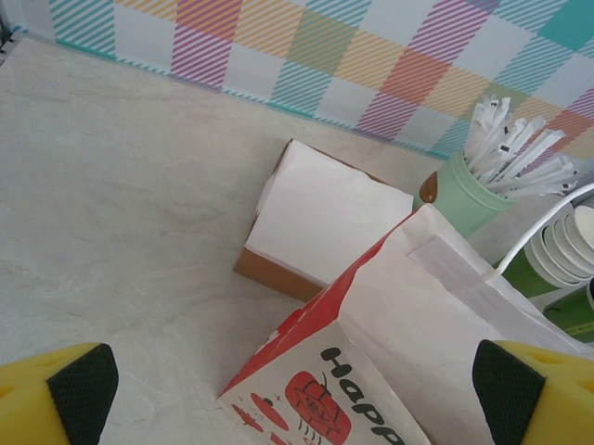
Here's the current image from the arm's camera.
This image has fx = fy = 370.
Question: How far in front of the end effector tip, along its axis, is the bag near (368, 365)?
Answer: about 45 millimetres

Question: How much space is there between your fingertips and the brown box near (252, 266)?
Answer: about 337 millimetres

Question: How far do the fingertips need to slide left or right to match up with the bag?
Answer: right: 32 millimetres

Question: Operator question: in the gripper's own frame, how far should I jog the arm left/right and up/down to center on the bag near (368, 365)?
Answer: right: 32 millimetres, down: 50 millimetres

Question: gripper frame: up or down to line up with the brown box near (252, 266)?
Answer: down

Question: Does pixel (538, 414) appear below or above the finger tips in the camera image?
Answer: below

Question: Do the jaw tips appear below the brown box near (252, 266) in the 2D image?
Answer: yes

